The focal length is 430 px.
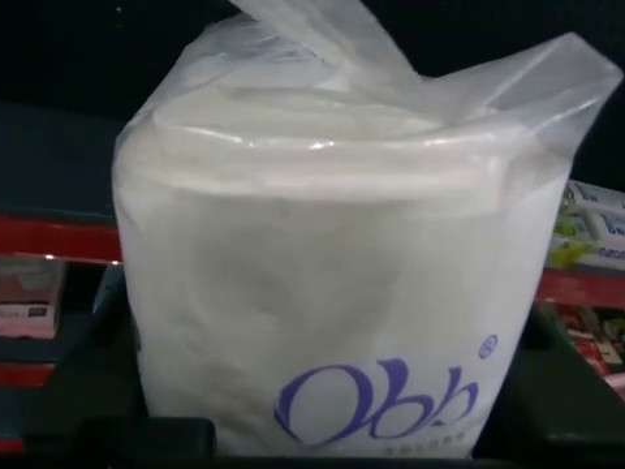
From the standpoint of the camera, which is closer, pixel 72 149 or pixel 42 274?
pixel 72 149

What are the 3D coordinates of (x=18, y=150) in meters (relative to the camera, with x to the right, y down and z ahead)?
(-0.277, -0.079, 0.373)

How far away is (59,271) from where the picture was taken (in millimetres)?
680

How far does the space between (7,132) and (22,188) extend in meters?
0.074

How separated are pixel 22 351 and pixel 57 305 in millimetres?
86

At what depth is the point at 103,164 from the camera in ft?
1.288

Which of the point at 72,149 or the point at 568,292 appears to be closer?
the point at 72,149

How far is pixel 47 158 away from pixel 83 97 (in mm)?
93

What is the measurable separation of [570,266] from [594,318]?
2.184 ft

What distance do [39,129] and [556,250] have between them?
549 millimetres

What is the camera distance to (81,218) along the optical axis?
1.160 ft

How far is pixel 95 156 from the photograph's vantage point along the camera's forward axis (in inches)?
15.53

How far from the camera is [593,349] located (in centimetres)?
99.7

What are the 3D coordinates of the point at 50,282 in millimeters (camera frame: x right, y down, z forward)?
(-438, 80, 667)

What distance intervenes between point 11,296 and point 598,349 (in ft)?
3.892

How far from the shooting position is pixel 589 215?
0.508 m

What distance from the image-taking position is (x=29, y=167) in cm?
36.6

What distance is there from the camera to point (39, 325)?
63.7 cm

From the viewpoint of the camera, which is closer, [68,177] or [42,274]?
[68,177]

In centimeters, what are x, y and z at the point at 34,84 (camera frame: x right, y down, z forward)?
(-29.4, -15.9, 42.0)

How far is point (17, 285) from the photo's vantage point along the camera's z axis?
0.651 metres
